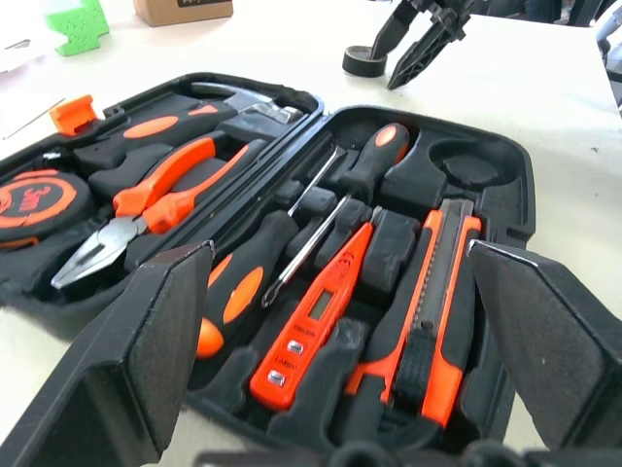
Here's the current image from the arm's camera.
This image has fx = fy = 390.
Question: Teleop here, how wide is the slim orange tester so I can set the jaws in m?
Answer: About 0.018 m across.

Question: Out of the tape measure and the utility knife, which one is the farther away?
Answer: The tape measure is the more distant one.

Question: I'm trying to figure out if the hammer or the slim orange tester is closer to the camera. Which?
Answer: The slim orange tester is closest.

